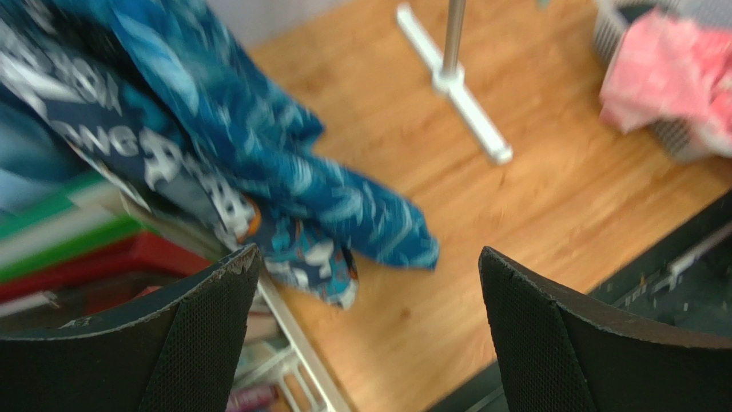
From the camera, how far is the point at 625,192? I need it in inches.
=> It's 23.1 in away.
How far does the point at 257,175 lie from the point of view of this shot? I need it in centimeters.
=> Its depth is about 31.8 cm.
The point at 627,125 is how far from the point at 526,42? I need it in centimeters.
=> Looks like 25.1 cm.
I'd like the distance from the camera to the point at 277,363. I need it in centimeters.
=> I'd estimate 43.6 cm.
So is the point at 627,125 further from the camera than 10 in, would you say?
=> Yes
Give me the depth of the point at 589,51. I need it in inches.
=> About 27.2 in from the camera.
